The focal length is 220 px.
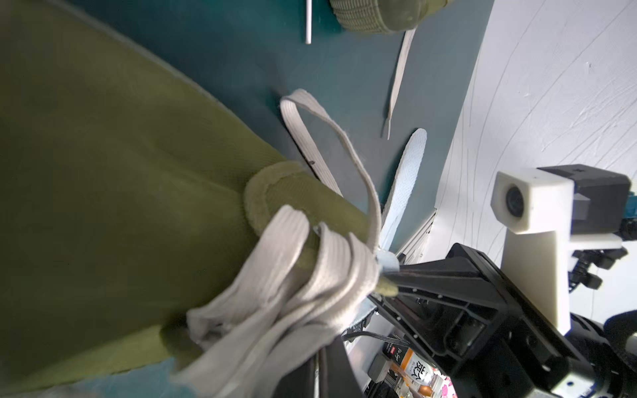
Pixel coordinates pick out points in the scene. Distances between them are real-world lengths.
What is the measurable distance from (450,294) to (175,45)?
18.7 centimetres

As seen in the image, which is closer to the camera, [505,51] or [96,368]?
[96,368]

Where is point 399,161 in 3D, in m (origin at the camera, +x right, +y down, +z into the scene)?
(0.115, -0.041, 0.306)

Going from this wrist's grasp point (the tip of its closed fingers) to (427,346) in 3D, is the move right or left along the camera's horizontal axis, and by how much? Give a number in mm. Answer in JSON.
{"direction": "right", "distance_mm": 77}

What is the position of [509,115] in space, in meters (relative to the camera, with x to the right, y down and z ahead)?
(0.399, -0.150, 0.457)

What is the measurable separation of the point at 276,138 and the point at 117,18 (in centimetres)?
8.1

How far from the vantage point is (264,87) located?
4.78 inches

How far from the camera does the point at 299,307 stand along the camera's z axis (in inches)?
3.03

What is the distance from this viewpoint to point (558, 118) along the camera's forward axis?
1.352 feet

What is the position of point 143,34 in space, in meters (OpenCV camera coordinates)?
(-0.062, -0.053, 0.080)

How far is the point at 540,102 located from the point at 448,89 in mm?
223

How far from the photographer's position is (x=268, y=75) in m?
0.120

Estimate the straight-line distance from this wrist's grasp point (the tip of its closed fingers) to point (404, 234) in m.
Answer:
0.407

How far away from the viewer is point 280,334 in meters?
0.076

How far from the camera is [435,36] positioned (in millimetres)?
257

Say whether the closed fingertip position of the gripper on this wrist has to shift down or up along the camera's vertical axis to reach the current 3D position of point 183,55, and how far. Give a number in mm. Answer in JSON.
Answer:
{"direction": "up", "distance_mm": 103}

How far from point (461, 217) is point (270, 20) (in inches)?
25.15

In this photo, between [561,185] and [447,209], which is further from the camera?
[447,209]

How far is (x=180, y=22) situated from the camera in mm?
86

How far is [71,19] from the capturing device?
0.068 m

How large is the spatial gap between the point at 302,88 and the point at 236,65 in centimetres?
4.5

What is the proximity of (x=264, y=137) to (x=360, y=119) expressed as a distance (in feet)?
0.336

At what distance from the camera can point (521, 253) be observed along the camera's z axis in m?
0.143

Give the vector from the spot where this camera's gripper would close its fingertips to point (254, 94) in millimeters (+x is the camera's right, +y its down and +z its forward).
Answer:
(-33, -100, 24)

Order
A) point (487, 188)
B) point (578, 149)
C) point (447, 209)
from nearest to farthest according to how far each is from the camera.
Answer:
point (578, 149), point (487, 188), point (447, 209)

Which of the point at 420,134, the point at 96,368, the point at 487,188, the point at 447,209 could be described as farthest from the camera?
the point at 447,209

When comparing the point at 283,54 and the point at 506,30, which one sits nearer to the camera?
the point at 283,54
